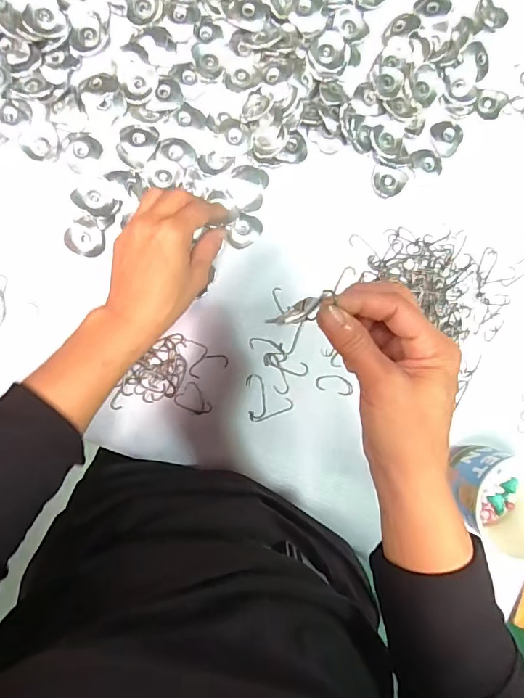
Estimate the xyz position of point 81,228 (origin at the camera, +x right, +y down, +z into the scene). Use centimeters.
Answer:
(-16.6, -11.1, 41.7)

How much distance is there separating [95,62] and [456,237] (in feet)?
1.28

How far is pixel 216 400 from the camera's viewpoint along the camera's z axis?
0.44 m

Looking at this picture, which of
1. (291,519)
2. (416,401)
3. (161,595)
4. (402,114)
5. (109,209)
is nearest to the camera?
(416,401)

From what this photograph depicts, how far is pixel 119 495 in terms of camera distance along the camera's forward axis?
1.228 feet

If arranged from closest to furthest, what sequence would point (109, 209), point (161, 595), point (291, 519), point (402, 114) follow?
1. point (161, 595)
2. point (291, 519)
3. point (109, 209)
4. point (402, 114)

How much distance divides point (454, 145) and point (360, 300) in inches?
12.45

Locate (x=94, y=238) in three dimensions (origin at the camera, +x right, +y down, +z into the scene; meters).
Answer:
(-0.155, -0.103, 0.419)

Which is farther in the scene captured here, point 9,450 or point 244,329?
point 244,329

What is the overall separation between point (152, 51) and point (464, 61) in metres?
0.31

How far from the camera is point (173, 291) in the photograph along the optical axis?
32.4 centimetres

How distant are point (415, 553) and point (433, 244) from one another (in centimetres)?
31.9

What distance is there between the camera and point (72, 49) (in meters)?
0.41

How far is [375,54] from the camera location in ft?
1.48

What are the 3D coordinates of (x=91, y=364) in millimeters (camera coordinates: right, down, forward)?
(-113, 10, 301)

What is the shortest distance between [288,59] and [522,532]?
51.2cm

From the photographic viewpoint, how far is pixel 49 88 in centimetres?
41.0

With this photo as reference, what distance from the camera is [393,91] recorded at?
0.45m

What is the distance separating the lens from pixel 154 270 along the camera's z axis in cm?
31.7

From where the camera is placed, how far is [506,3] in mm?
472

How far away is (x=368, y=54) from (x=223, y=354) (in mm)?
334

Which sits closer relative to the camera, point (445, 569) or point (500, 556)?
point (445, 569)

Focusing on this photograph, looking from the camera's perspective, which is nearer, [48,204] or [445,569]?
[445,569]
